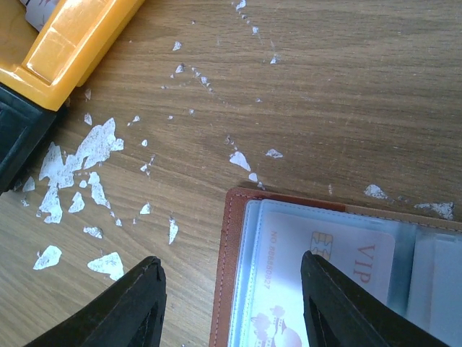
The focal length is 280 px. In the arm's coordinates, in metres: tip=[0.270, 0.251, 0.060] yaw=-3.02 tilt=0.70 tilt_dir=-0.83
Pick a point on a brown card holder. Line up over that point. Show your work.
Brown card holder: pixel (229, 238)
Spot straight below the gripper: (270, 253)
Error right in the image ≈ -0.023 m
Error up in the image ≈ 0.005 m
Image right, in the arm's axes = (cos(yaw), sin(yaw)) = (cos(-3.02), sin(-3.02)) = (-0.993, -0.121)
Image up, in the arm's axes = (-sin(yaw), cos(yaw)) = (0.121, -0.993)
Move = error right × image right + error up × image up = -0.023 × (-0.993, -0.121) + 0.005 × (0.121, -0.993) = (0.023, -0.002) m
New position = tip + move = (0.270, 0.251) + (0.023, -0.002) = (0.293, 0.249) m
Length of the move = √(0.023² + (-0.002)²) = 0.023 m
Lined up to begin with (within 0.02 m)? 0.023 ≥ 0.02, so no
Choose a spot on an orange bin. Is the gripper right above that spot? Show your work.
Orange bin: pixel (72, 43)
Spot straight below the gripper: (270, 253)
Error right in the image ≈ -0.104 m
Error up in the image ≈ 0.113 m
Image right, in the arm's axes = (cos(yaw), sin(yaw)) = (cos(-3.02), sin(-3.02)) = (-0.993, -0.121)
Image up, in the arm's axes = (-sin(yaw), cos(yaw)) = (0.121, -0.993)
Move = error right × image right + error up × image up = -0.104 × (-0.993, -0.121) + 0.113 × (0.121, -0.993) = (0.117, -0.100) m
New position = tip + move = (0.270, 0.251) + (0.117, -0.100) = (0.387, 0.151) m
Length of the move = √(0.117² + (-0.100)²) = 0.154 m
Lined up (within 0.02 m)? 0.154 ≥ 0.02, so no
